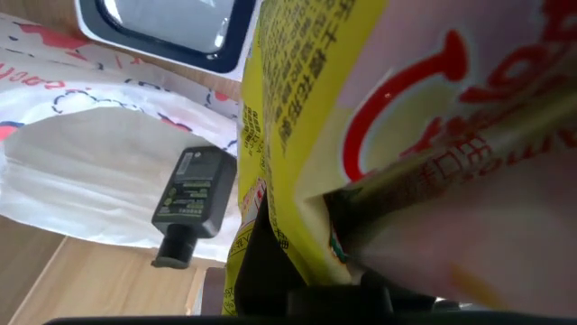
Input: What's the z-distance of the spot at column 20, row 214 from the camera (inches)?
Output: roughly 12.1 in
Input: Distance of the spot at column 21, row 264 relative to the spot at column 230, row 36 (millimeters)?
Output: roughly 652 mm
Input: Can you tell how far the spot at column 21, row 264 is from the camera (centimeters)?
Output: roughly 54.8 cm
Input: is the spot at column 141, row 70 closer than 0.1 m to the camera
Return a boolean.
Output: false
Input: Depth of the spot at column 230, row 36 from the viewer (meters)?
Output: roughly 0.176 m
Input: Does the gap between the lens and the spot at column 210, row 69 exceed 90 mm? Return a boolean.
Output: true
